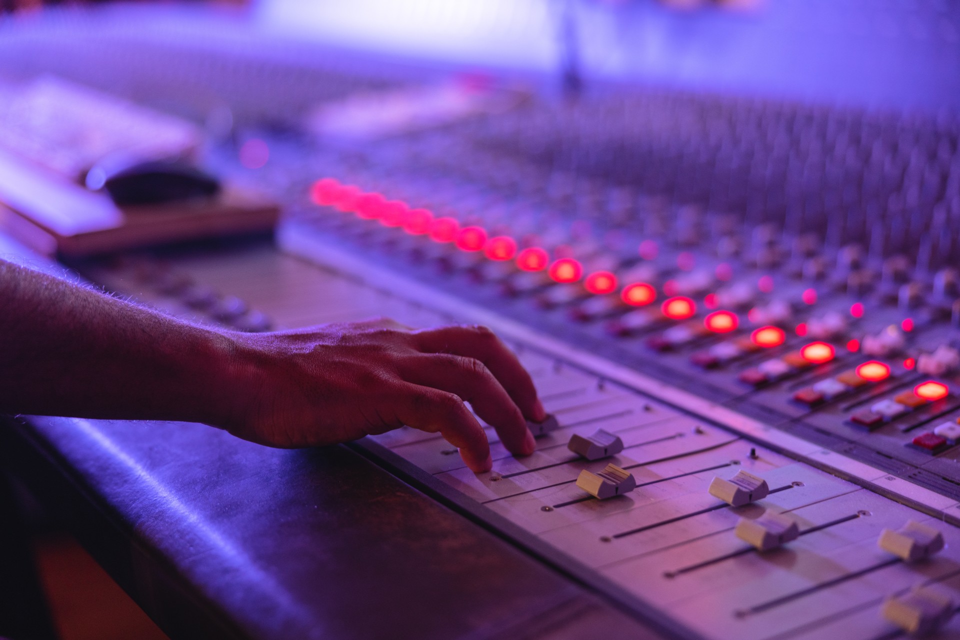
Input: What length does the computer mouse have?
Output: I'd say 9.6 centimetres.
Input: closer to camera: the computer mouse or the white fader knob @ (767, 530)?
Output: The white fader knob is closer to the camera.
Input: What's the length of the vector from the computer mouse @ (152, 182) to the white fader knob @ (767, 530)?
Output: Estimated: 56.6 centimetres.
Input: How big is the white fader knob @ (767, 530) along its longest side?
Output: Maybe 2.7 centimetres.
